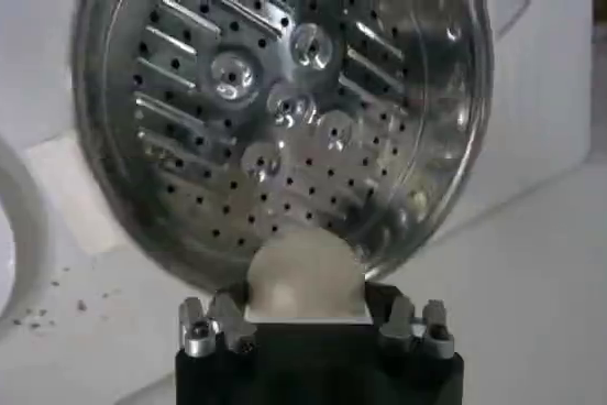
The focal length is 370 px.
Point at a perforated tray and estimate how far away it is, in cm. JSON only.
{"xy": [286, 121], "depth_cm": 31.9}
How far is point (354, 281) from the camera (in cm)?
20.0
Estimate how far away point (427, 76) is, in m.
0.322
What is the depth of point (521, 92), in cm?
59.3
